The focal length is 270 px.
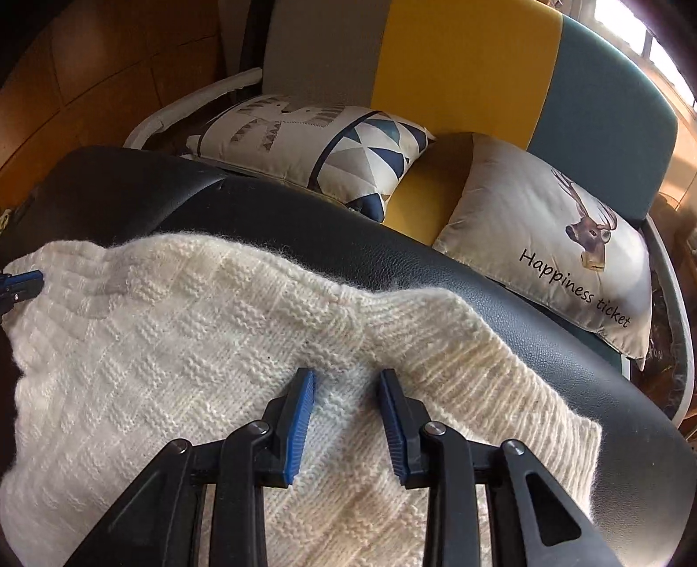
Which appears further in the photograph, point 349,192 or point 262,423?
point 349,192

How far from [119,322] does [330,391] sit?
0.130 meters

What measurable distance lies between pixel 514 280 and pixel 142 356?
1.527ft

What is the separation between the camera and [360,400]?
0.106 meters

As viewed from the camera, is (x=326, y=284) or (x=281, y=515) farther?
(x=326, y=284)

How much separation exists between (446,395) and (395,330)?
0.038m

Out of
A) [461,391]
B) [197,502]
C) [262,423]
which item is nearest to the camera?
[197,502]

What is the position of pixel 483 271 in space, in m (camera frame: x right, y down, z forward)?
(0.217, -0.023, 0.398)

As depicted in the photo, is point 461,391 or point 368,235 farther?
point 368,235

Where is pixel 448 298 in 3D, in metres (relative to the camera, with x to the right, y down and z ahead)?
(0.048, 0.007, 0.124)

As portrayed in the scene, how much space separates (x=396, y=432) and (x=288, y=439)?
0.034m

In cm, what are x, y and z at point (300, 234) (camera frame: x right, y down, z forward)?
(-3.2, -3.4, 18.2)

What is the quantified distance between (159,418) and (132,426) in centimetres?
1.9

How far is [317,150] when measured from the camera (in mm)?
419

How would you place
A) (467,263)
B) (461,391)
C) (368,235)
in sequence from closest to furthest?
(461,391) < (368,235) < (467,263)

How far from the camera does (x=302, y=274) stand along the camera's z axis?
0.132 meters

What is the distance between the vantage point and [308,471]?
89mm

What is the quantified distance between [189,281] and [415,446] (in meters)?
0.132

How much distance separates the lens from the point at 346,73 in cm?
53.0

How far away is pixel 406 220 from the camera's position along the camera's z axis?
0.467m

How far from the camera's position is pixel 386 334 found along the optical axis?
0.392 feet

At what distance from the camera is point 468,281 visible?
16.9 cm

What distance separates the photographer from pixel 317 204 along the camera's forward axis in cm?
20.1
